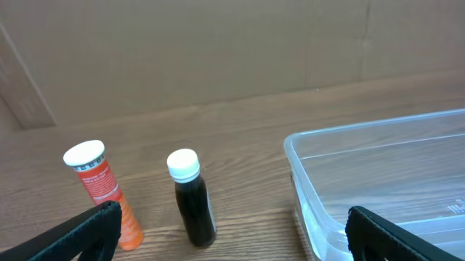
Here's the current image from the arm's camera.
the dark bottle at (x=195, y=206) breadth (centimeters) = 3.3
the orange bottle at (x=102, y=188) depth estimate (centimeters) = 22.4
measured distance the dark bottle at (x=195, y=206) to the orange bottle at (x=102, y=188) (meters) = 0.090
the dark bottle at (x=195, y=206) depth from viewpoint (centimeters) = 23.3
